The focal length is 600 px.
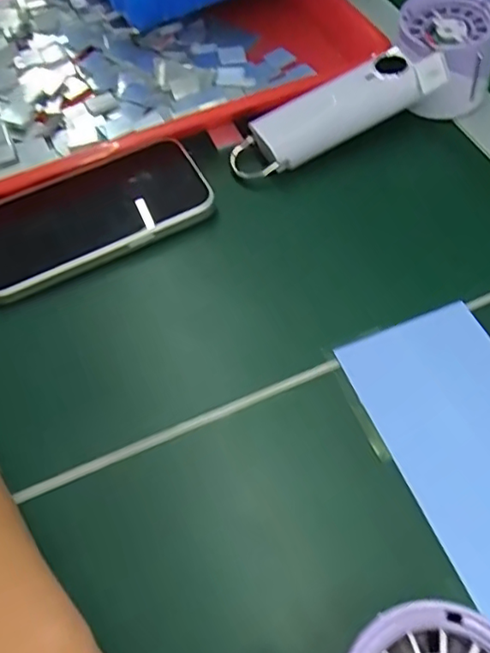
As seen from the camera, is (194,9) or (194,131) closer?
(194,131)

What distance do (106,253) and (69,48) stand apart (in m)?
0.191

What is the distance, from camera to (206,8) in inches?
17.57

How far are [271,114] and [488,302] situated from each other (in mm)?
180

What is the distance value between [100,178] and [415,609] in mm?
302

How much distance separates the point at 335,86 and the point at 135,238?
0.166m

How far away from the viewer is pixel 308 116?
0.381 meters

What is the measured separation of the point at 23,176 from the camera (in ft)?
1.191

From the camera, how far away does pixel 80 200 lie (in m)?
0.383

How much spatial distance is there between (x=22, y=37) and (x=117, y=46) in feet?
0.251

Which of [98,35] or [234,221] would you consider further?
[98,35]

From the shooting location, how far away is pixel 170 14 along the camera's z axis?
44.9cm

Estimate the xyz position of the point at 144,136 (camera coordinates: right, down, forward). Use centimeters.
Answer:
(-6.5, -12.3, 37.8)

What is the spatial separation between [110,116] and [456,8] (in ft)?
0.804

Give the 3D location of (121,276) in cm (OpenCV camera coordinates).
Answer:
(-7.7, -3.1, 36.9)

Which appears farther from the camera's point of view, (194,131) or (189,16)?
(189,16)

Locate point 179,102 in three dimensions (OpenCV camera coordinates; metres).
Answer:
(-0.046, -0.158, 0.412)

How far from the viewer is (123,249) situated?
35.6 centimetres

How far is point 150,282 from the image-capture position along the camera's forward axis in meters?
0.380

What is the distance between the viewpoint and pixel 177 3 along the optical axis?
0.444 m

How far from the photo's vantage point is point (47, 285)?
349 mm
